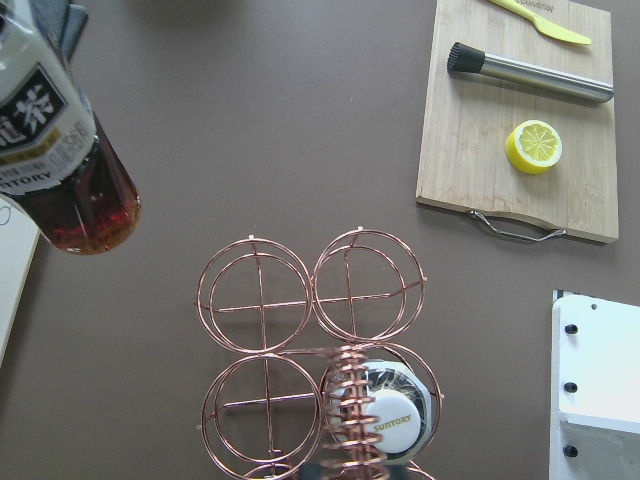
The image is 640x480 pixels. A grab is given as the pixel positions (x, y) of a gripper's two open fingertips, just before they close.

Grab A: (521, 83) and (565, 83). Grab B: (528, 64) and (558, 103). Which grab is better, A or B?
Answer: B

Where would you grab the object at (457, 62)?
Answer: [[501, 93], [520, 59]]

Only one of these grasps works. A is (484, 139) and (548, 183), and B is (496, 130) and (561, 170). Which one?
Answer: B

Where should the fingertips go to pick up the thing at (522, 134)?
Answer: [[506, 125], [553, 175]]

